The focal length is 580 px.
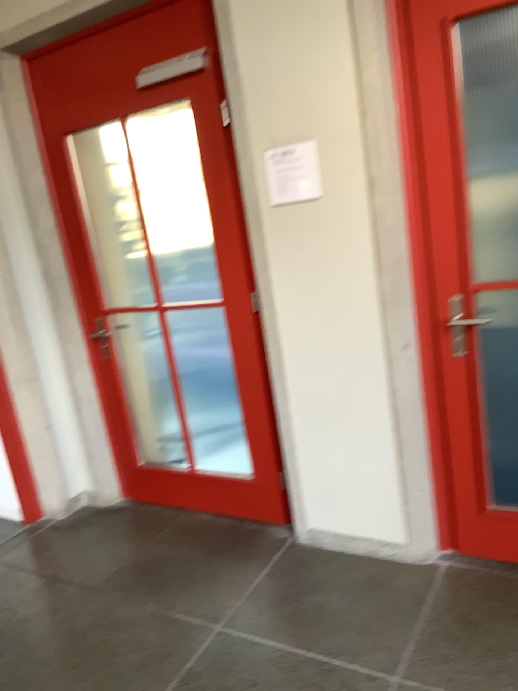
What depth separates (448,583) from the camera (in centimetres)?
222

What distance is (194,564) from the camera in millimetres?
2598

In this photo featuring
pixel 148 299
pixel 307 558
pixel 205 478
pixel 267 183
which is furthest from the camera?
pixel 148 299

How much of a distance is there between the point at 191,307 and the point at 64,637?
145cm

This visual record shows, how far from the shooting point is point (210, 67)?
2340 millimetres

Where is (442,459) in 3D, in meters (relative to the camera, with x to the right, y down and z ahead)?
(0.72, 0.45, 2.29)

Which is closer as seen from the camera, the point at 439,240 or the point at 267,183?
the point at 439,240

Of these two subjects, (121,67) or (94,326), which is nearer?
(121,67)

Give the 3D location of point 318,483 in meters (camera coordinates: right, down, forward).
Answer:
(0.26, 0.61, 2.54)

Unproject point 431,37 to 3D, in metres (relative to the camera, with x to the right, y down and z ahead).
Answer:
(0.56, -0.99, 1.89)

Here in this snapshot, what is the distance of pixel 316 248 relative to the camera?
88.8 inches

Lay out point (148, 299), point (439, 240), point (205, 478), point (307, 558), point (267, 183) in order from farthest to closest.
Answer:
1. point (148, 299)
2. point (205, 478)
3. point (307, 558)
4. point (267, 183)
5. point (439, 240)

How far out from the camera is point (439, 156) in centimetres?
198

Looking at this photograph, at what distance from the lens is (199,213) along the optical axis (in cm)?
255

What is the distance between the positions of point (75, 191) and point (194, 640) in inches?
82.4

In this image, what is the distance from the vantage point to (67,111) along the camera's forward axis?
276 cm

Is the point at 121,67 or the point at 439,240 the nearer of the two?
the point at 439,240

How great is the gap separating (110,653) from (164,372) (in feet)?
4.33

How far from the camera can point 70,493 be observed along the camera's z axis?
11.1 feet

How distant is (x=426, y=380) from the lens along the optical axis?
221cm

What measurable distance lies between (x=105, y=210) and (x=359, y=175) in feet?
5.29

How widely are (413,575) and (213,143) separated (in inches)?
75.9

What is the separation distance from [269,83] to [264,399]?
132cm
